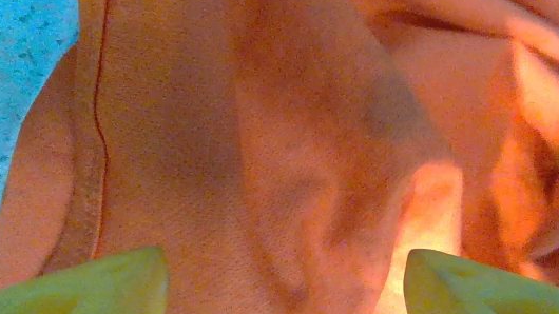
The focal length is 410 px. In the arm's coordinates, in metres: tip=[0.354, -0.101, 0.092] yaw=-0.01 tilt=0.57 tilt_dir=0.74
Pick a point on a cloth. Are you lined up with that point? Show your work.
Cloth: pixel (332, 72)
Spot straight below the gripper: (215, 199)
Error right in the image: about 0.044 m
Error up in the image: about 0.045 m
Image right, in the arm's axes = (cos(yaw), sin(yaw)) = (cos(-0.01), sin(-0.01)) = (1.000, -0.010)
Image up, in the arm's axes = (-sin(yaw), cos(yaw)) = (0.010, 1.000)
Move = error right * image right + error up * image up = 0.044 * (1.000, -0.010) + 0.045 * (0.010, 1.000) = (0.044, 0.045) m
Goal = tip + move = (0.354, -0.101) + (0.044, 0.045) = (0.398, -0.056) m
Length of the move = sqrt(0.044^2 + 0.045^2) = 0.063 m
Lined up (within 0.02 m)? 0.063 >= 0.02, so no
